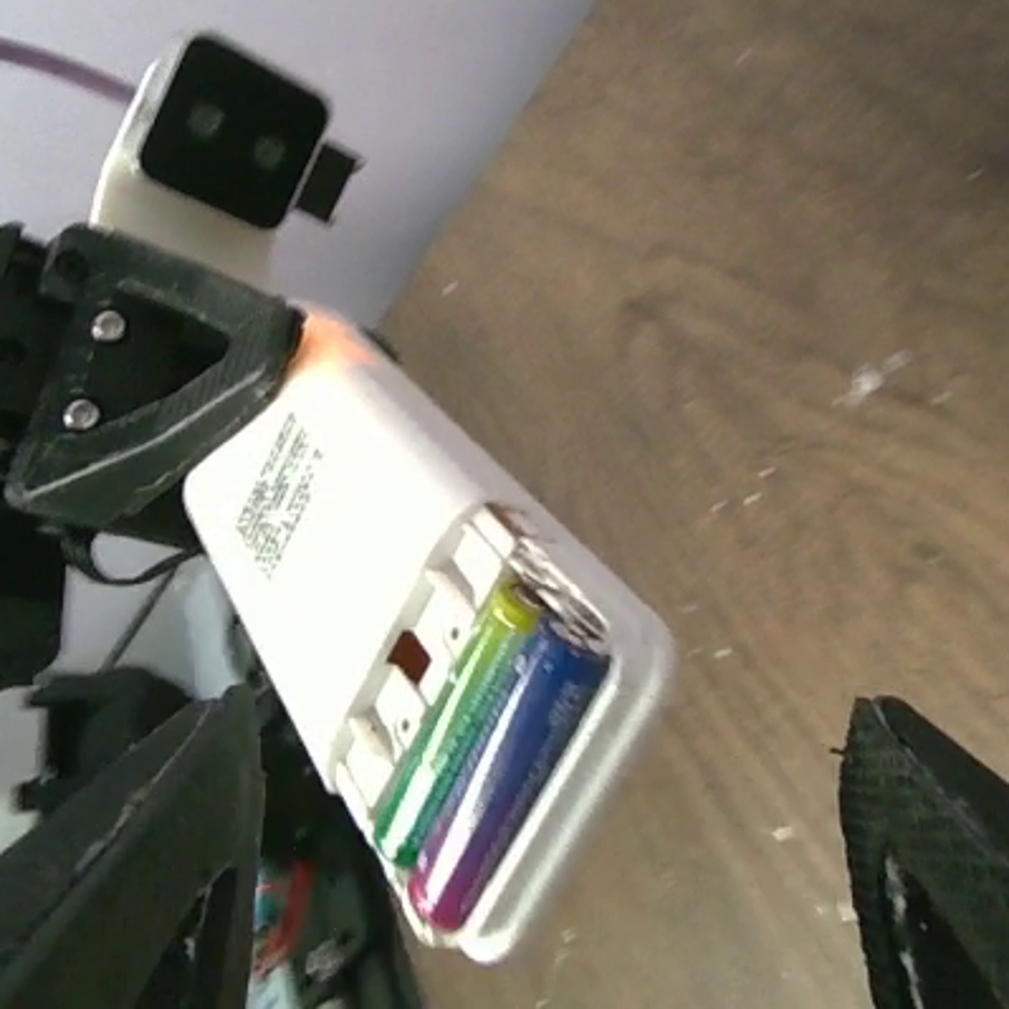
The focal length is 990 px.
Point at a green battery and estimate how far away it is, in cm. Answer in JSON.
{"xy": [481, 681], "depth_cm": 12.8}
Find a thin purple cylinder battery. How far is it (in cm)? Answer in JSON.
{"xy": [519, 749], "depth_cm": 12.2}
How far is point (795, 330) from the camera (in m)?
0.409
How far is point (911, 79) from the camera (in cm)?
40.8
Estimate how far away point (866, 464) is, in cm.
36.3
